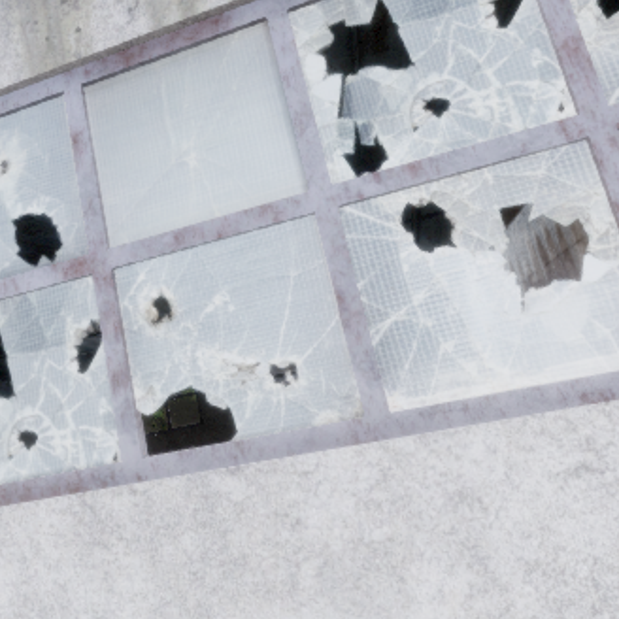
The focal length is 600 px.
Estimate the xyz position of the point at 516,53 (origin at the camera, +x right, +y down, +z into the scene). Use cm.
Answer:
(230, -298, 740)

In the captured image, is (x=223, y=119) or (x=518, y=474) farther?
(x=223, y=119)

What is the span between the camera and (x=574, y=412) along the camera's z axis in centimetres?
244

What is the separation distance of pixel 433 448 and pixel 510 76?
6.98m

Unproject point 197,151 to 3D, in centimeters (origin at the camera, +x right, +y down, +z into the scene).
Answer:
(-150, -207, 764)

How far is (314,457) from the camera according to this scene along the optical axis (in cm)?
252

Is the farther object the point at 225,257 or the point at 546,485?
the point at 225,257

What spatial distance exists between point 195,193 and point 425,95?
3.82 meters

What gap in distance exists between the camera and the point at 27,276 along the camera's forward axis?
2.83 meters

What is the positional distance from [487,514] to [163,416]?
1697 inches

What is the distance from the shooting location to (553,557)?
239 cm

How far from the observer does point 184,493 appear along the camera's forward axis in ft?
8.41

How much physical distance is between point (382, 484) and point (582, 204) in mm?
8687

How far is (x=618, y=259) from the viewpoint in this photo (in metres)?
9.28

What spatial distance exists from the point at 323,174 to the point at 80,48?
143 centimetres

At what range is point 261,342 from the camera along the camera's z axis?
750 inches

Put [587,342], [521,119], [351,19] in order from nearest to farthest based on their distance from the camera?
[351,19], [521,119], [587,342]

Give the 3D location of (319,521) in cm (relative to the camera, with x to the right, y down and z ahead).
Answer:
(2, 84, 249)

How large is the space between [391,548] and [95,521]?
1.25m

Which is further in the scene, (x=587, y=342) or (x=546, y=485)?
(x=587, y=342)

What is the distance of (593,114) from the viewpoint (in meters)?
2.61

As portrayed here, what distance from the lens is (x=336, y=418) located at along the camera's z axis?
18561 mm

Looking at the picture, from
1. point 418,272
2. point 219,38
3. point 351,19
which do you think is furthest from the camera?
point 418,272
